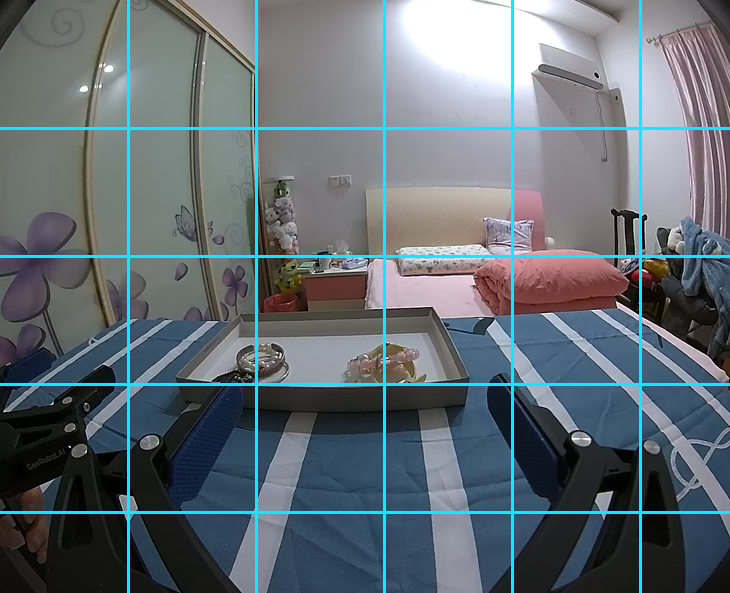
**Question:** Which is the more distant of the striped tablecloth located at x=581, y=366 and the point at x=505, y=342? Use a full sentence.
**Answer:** Out of the striped tablecloth located at x=581, y=366 and the point at x=505, y=342, the one further from the camera is the point at x=505, y=342.

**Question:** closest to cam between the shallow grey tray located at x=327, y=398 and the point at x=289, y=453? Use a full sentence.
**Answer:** Comparing the shallow grey tray located at x=327, y=398 with the point at x=289, y=453, the nearer to the camera is the point at x=289, y=453.

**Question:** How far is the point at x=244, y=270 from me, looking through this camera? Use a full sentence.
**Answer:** The z-distance from the camera to the point at x=244, y=270 is 78.8 in.

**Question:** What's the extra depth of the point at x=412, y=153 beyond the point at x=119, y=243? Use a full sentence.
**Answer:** Measured from the camera, the point at x=412, y=153 sits behind the point at x=119, y=243 by 47.9 in.

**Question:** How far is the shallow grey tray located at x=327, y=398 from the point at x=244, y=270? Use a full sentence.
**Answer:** Measured in 3D, the distance from the shallow grey tray located at x=327, y=398 to the point at x=244, y=270 is 76.2 in.

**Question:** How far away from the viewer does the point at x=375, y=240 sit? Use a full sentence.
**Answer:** The distance from the camera to the point at x=375, y=240 is 87.5 in.

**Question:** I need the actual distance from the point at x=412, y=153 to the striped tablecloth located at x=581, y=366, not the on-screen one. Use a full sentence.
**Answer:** The vector from the point at x=412, y=153 to the striped tablecloth located at x=581, y=366 has a length of 84.4 in.

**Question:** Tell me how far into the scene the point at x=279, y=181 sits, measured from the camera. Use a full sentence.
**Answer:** The distance between the lens and the point at x=279, y=181 is 81.0 in.

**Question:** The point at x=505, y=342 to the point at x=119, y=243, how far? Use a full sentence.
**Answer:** The estimated distance from the point at x=119, y=243 to the point at x=505, y=342 is 51.3 in.

